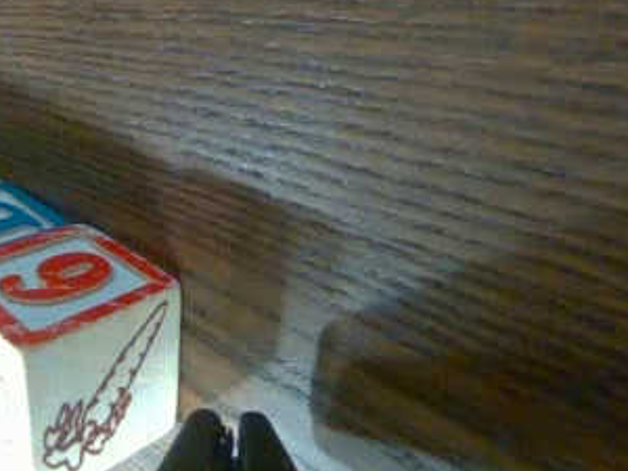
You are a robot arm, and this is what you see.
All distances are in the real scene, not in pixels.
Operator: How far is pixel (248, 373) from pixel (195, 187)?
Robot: 30mm
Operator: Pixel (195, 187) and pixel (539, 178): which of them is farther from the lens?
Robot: Pixel (195, 187)
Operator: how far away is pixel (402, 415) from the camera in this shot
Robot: 89mm
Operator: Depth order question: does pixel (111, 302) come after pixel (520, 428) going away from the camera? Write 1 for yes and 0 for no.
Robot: 1
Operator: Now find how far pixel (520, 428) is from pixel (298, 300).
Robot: 32mm
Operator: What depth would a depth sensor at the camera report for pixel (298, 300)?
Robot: 95mm
